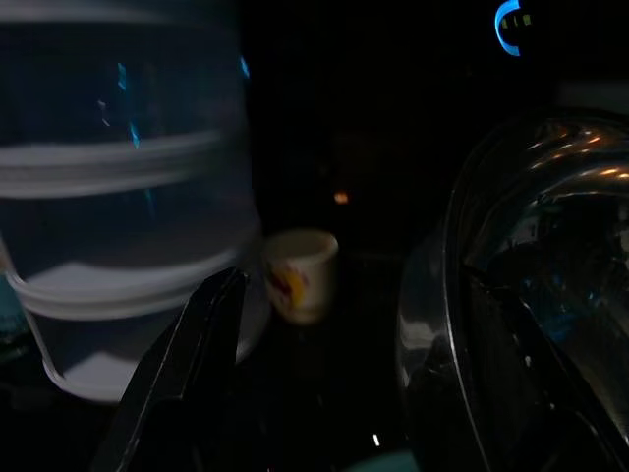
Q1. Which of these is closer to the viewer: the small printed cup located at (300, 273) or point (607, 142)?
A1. Point (607, 142)

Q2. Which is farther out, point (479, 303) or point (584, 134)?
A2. Point (584, 134)

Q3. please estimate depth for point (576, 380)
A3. Approximately 6.8 centimetres

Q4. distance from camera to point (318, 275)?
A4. Approximately 41.2 centimetres

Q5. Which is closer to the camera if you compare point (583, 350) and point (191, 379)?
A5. Point (191, 379)

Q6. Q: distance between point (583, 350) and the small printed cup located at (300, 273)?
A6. Approximately 28.3 centimetres

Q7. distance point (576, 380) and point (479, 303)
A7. Approximately 2.2 centimetres

